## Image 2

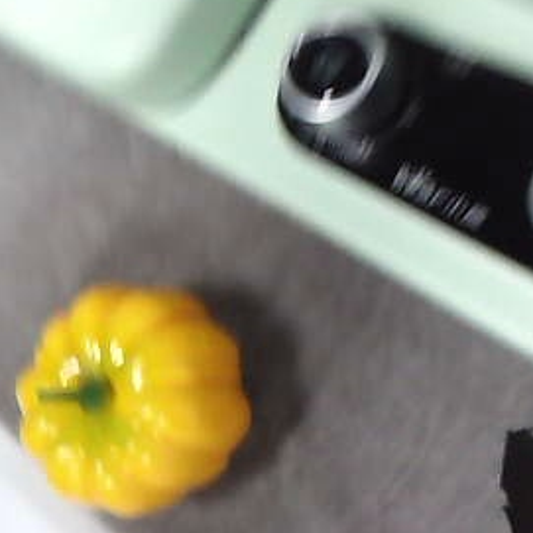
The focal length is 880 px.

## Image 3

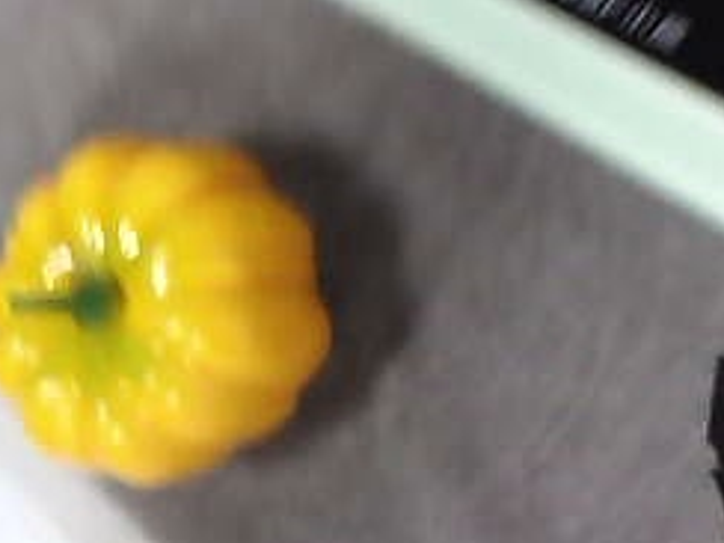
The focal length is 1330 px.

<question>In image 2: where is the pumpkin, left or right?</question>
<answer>left</answer>
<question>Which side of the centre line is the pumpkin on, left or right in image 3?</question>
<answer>left</answer>
